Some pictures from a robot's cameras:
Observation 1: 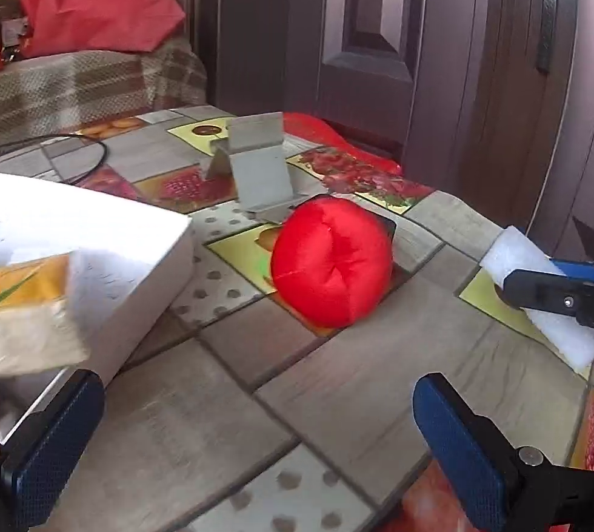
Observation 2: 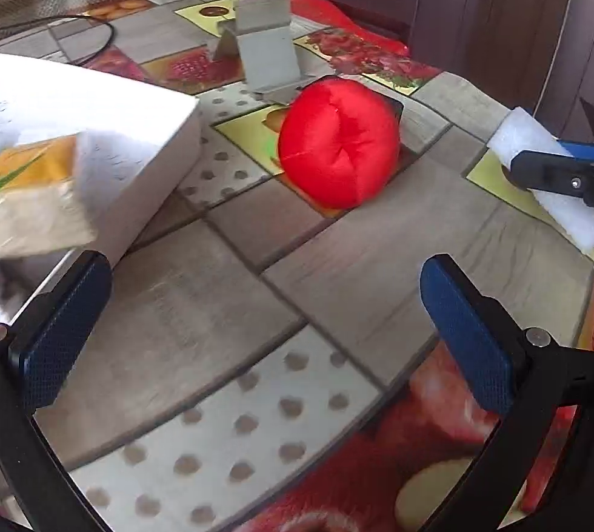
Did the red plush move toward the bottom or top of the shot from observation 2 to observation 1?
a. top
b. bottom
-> b. bottom
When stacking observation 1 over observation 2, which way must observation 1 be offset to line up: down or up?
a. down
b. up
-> b. up
